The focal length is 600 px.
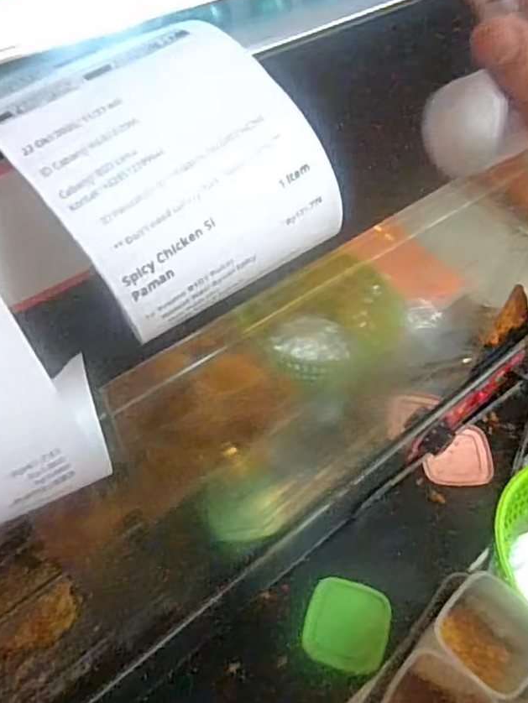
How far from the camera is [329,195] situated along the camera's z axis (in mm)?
193

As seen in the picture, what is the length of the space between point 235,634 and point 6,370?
625 millimetres

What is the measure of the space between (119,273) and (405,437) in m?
0.64

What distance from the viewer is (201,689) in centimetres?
65.7

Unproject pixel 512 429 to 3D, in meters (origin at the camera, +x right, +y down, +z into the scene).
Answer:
(0.368, 0.115, 0.862)

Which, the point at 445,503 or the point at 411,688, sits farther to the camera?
the point at 445,503

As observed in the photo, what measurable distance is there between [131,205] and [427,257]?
37.19 inches

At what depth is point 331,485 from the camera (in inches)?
26.00

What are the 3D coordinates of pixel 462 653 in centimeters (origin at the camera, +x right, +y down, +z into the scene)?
(21.2, 32.2, 62.0)

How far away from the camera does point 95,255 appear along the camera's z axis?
160 mm

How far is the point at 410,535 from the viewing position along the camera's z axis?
76.2 centimetres

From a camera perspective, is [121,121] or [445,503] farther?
[445,503]

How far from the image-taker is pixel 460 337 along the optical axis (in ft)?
3.43

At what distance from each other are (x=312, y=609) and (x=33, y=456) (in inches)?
24.16

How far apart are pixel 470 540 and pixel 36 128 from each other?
0.75 metres

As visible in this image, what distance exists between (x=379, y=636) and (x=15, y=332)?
666mm

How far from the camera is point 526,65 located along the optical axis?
19.8 cm

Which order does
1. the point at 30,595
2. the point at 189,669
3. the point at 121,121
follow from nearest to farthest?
the point at 121,121
the point at 30,595
the point at 189,669

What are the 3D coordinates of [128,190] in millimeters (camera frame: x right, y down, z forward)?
(-36, -43, 163)

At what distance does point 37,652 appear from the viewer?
0.55 meters

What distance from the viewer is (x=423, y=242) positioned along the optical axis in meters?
1.04

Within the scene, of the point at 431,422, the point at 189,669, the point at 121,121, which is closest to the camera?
the point at 121,121

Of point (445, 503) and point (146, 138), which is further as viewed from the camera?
point (445, 503)
